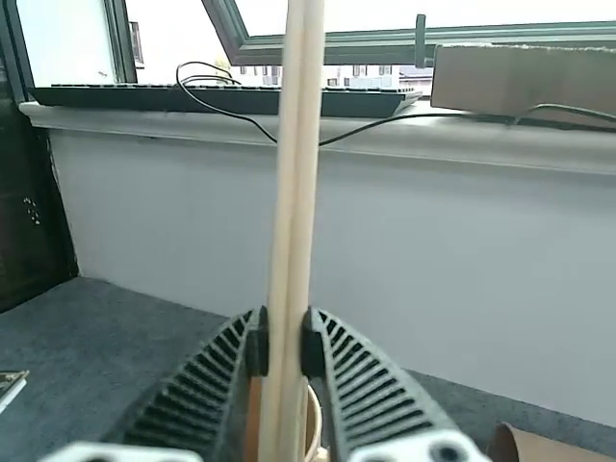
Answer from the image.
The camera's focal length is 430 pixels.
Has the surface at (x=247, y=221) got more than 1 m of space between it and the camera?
no
